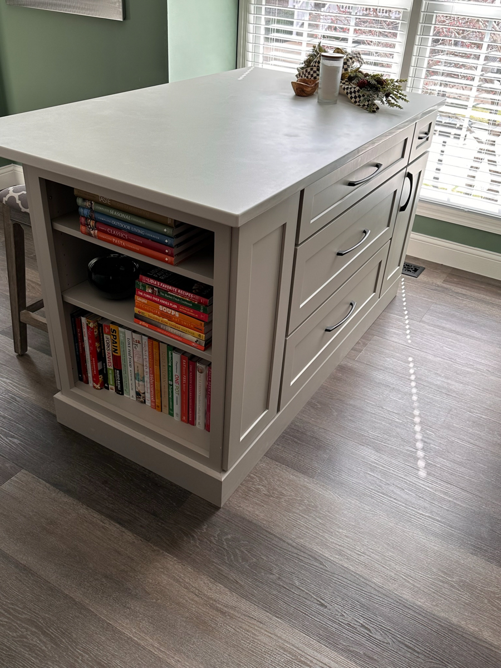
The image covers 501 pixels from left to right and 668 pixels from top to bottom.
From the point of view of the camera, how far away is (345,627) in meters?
1.34

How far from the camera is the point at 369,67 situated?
9.49 feet

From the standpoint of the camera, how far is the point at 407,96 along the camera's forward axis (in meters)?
2.23

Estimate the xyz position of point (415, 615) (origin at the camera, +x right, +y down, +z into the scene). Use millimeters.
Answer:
(399, 681, 1372)

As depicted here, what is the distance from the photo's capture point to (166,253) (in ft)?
4.36

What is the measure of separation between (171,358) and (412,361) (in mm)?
1146

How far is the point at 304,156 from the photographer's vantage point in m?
1.44

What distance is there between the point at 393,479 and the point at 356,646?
0.57 metres

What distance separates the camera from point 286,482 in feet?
5.64

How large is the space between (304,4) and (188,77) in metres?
0.71

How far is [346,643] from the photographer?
130 centimetres

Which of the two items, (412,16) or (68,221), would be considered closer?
(68,221)

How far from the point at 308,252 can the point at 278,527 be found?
0.76 m

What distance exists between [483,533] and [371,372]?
30.7 inches

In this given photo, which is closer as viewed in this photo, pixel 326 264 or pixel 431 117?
pixel 326 264

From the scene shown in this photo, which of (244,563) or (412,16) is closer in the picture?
(244,563)

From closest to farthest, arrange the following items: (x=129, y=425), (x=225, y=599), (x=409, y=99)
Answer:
(x=225, y=599) < (x=129, y=425) < (x=409, y=99)

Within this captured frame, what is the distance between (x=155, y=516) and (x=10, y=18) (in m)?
2.91

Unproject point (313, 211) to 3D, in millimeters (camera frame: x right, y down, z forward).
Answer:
(164, -321, 1487)

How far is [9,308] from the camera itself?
2.45 metres

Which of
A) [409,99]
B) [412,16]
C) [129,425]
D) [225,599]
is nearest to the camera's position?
[225,599]

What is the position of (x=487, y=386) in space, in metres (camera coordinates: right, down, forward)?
(0.91, 0.20, 2.19)

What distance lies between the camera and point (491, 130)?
8.90 ft
